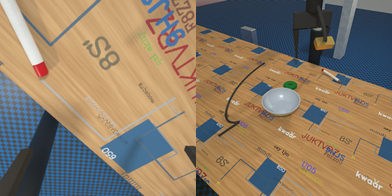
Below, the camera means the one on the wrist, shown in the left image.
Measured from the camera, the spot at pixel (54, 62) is 0.148 m away.
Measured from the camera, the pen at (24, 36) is 0.127 m away.
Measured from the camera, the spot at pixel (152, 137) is 0.195 m away.
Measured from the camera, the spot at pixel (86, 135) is 0.190 m away.
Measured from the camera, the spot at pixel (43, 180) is 1.280 m away.
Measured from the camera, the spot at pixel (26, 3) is 0.126 m away.
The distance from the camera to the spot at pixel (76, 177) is 1.278 m.
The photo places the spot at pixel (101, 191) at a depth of 1.374 m.
